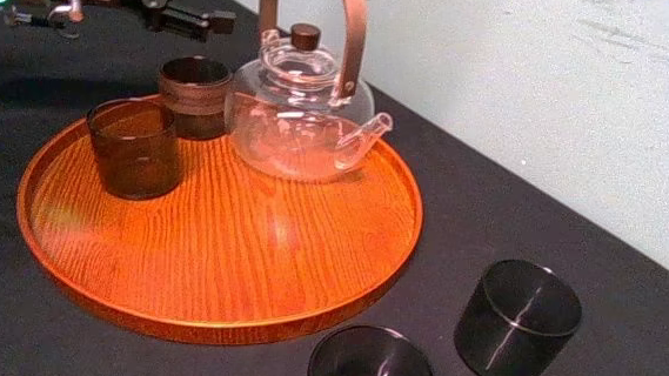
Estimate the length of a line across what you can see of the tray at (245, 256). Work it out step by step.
True size ≈ 28.5 cm
Opposite edges: (19, 223), (412, 251)
Apparent size = sqrt((412 - 19)^2 + (251 - 223)^2) = 394 px
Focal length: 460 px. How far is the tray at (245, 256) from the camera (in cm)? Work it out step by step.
Distance from the camera = focal length * true size / apparent size = 460 * 28.5 / 394 = 33.3 cm
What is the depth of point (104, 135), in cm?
34.1
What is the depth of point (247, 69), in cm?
42.3
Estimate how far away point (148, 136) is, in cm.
34.9
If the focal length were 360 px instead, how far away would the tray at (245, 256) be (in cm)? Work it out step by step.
Distance from the camera = focal length * true size / apparent size = 360 * 28.5 / 394 = 26.0 cm
